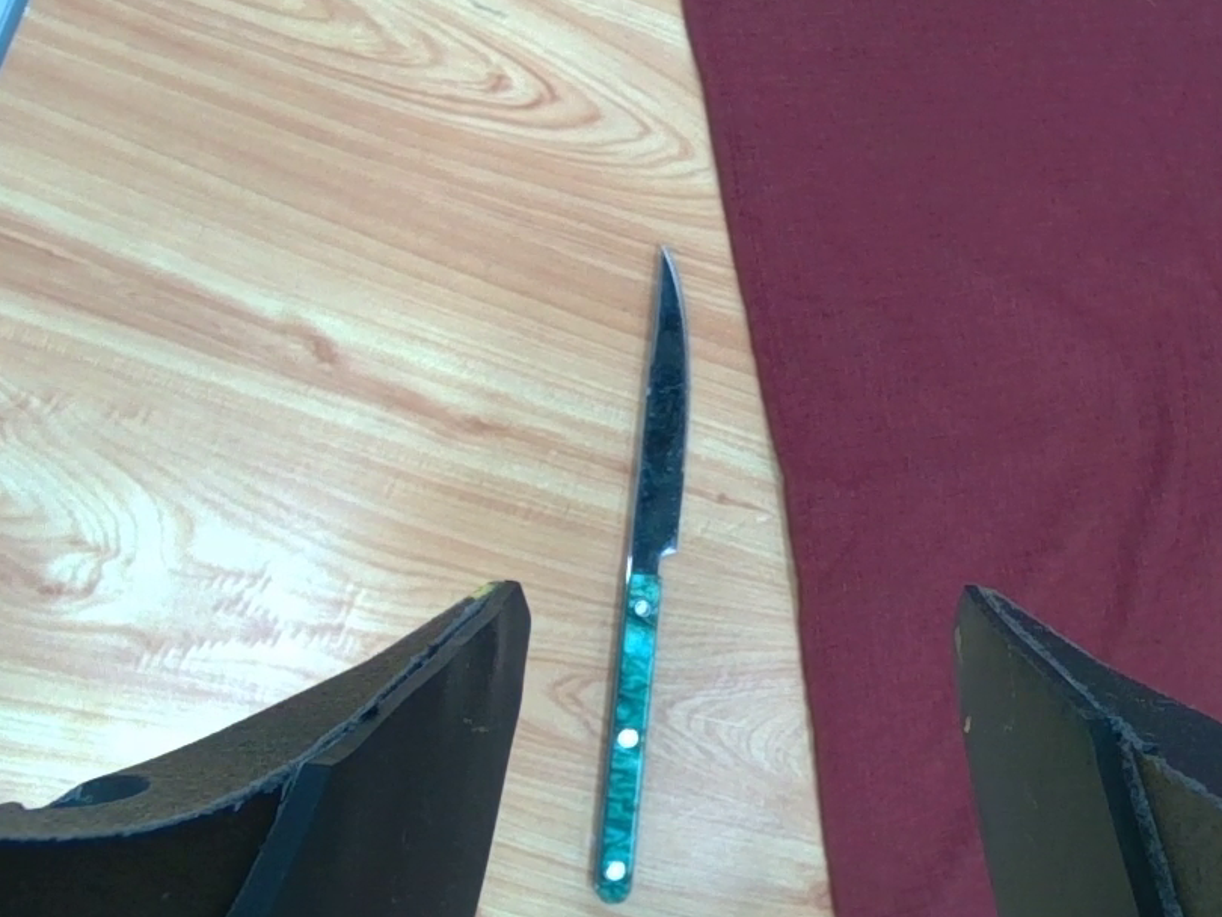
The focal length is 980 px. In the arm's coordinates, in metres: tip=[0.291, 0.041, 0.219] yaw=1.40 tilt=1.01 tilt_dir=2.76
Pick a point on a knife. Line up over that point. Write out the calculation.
Knife: pixel (644, 543)
Where the gripper would land: (553, 590)
Gap right in the image ≈ 0.033 m
Gap up in the image ≈ 0.017 m
Image right, in the arm's axes = (cos(yaw), sin(yaw)) = (cos(1.40), sin(1.40)) = (0.170, 0.985)
Image up, in the arm's axes = (-sin(yaw), cos(yaw)) = (-0.985, 0.170)
Move = gap right × image right + gap up × image up = 0.033 × (0.170, 0.985) + 0.017 × (-0.985, 0.170) = (-0.011, 0.035) m
New position = tip + move = (0.291, 0.041) + (-0.011, 0.035) = (0.280, 0.076) m
Length of the move = √((-0.011)² + 0.035²) = 0.037 m
Lined up already (within 0.02 m)? 0.037 ≥ 0.02, so no
